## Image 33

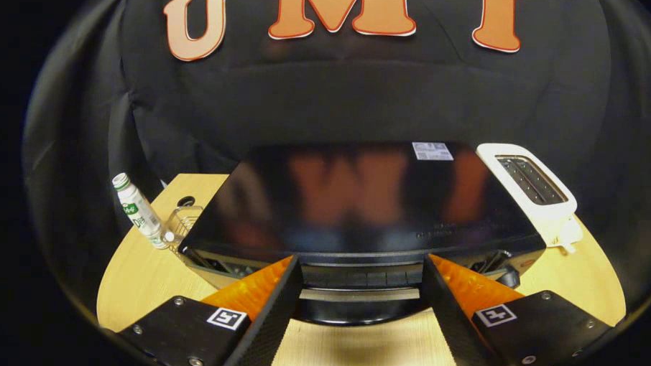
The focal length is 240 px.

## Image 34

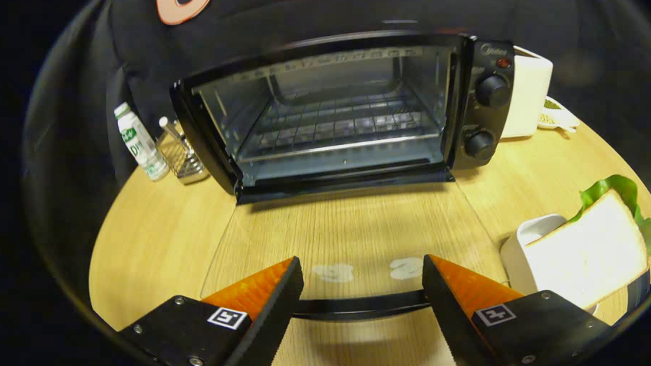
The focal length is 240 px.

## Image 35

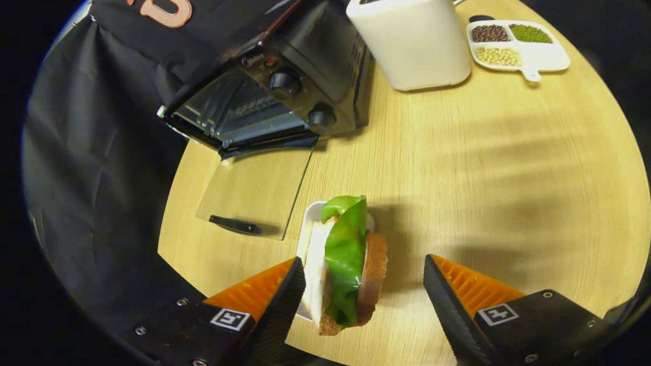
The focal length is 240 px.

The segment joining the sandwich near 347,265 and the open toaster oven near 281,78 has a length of 20.0 centimeters.
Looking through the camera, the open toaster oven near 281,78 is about 21.1 centimeters away.
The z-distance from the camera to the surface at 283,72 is 20.9 centimeters.
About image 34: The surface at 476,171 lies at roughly 26.9 centimeters from the camera.
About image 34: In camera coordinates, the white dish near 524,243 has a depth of 15.3 centimeters.
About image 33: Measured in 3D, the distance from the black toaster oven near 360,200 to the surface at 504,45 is 60.1 centimeters.
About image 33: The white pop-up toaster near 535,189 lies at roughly 22.2 centimeters from the camera.
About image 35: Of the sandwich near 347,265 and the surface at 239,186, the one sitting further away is the surface at 239,186.
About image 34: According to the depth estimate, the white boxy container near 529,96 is 21.5 centimeters from the camera.
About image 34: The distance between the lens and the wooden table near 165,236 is 28.4 centimeters.
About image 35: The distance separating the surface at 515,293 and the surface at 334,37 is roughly 34.5 centimeters.
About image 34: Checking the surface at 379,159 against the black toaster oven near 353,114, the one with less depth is the surface at 379,159.
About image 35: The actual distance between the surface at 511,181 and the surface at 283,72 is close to 27.0 centimeters.
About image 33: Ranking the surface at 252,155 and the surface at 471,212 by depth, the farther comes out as the surface at 252,155.
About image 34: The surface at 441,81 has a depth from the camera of 18.7 centimeters.
